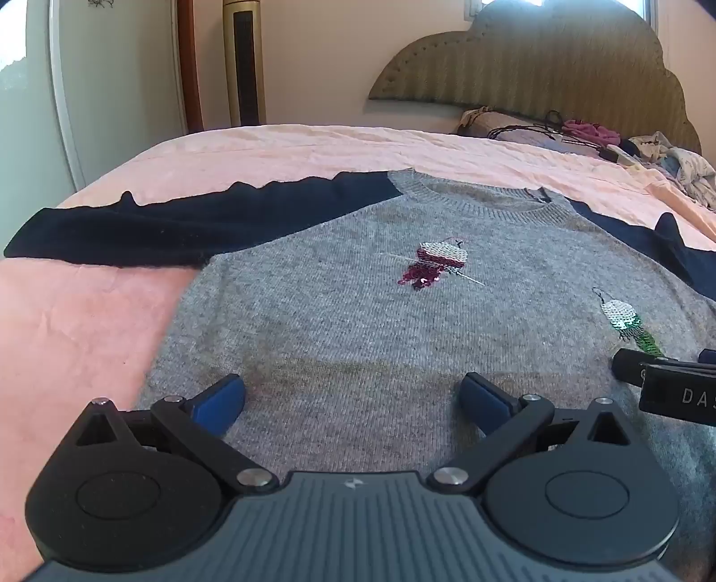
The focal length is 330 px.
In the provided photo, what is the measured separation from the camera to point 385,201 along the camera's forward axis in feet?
0.868

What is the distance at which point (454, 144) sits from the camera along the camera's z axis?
0.454 m

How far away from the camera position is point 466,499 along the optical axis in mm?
50

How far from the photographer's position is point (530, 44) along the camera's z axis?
36.62 inches

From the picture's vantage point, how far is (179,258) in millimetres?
203

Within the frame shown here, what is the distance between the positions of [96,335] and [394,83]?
132.1 centimetres

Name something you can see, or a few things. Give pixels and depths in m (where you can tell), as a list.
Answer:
- headboard (551, 67): 0.979 m
- green sequin bird (629, 325): 0.152 m
- grey knit sweater (358, 340)
- burgundy sequin bird (432, 264)

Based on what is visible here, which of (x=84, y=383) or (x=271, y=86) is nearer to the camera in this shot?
(x=84, y=383)

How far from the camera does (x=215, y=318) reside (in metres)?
0.162

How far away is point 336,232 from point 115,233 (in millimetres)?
194

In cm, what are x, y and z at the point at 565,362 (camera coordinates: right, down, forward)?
(10.1, 3.0, 13.4)

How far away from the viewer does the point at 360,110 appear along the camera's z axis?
1196mm

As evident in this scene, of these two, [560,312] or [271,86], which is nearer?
[560,312]

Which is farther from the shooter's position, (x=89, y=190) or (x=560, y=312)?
(x=89, y=190)

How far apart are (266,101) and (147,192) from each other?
3.598 ft

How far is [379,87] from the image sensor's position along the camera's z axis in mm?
1117

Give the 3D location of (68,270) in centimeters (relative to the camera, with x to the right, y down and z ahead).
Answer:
(-22.2, -2.3, 19.3)

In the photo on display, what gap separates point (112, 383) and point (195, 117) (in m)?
1.437
